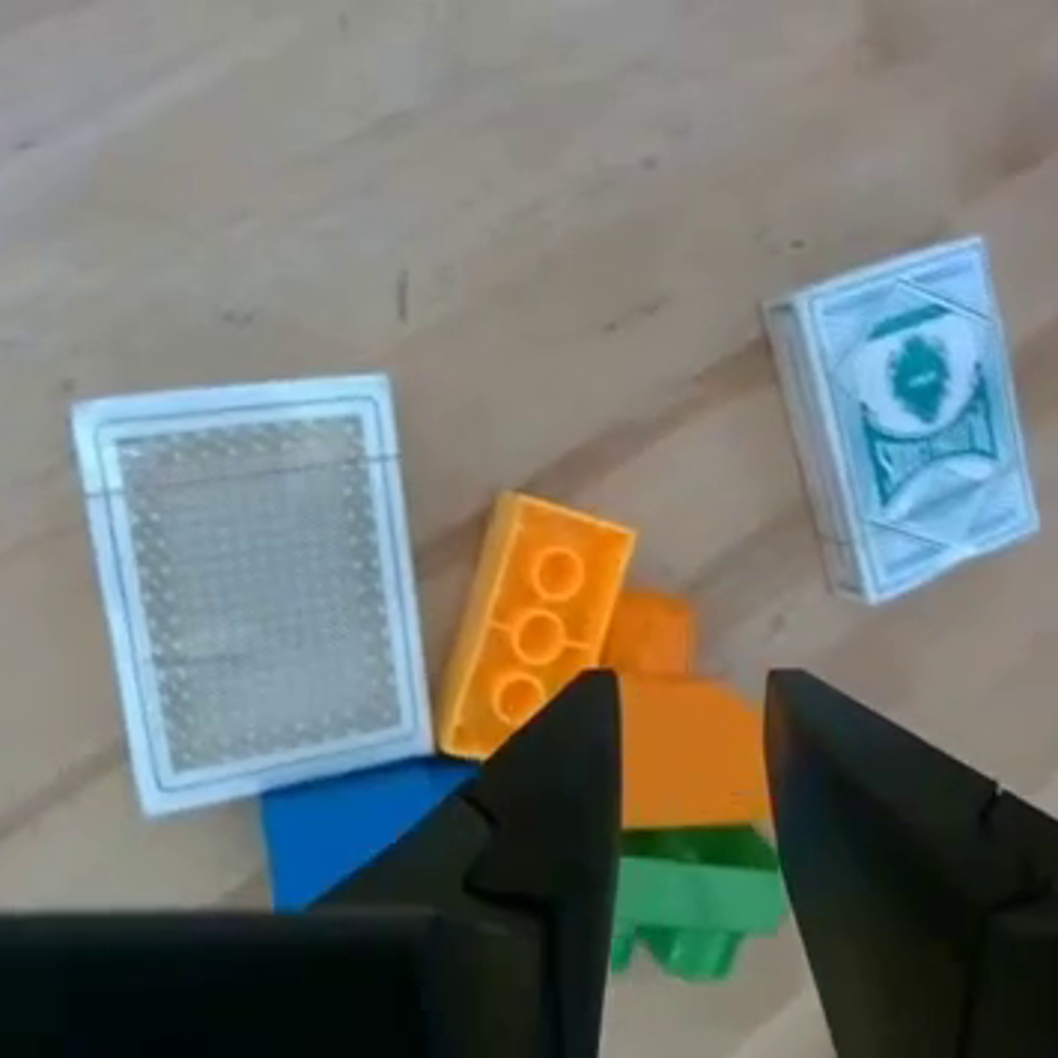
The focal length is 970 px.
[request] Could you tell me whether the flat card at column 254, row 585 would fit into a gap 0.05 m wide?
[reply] no
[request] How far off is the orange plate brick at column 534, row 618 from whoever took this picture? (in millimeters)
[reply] 235 mm
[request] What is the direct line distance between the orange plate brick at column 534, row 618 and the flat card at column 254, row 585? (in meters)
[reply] 0.065 m
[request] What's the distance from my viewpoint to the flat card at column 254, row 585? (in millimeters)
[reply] 211 mm
